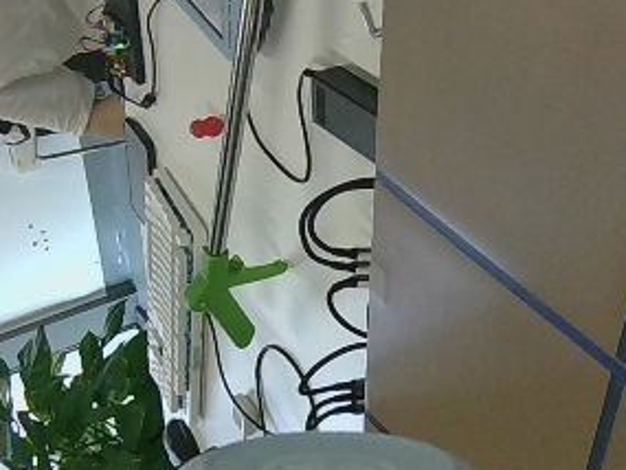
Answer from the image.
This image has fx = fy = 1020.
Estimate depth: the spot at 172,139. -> 126 cm
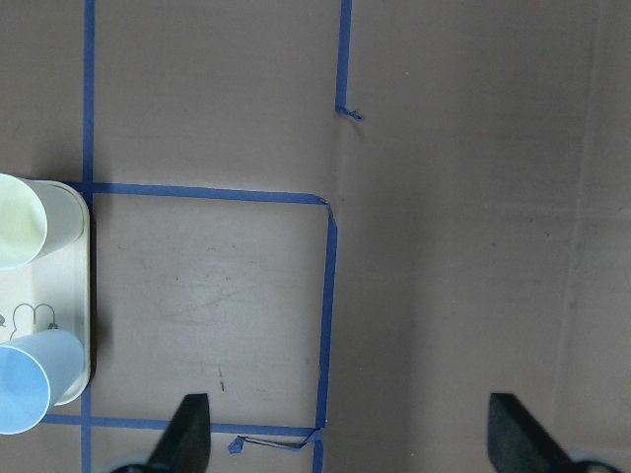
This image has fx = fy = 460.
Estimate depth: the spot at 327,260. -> 45 cm
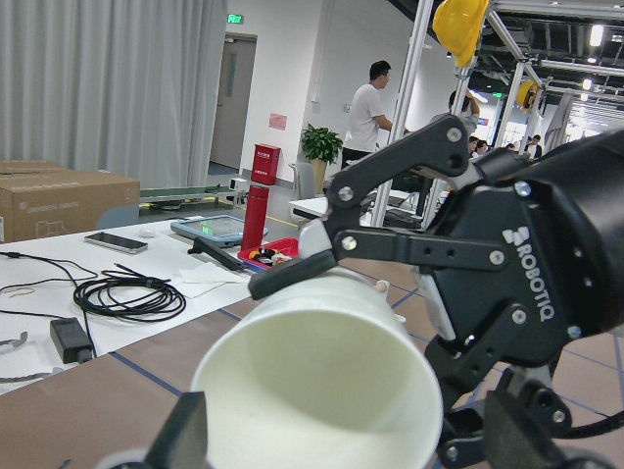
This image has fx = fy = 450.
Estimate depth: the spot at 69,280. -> 106 cm
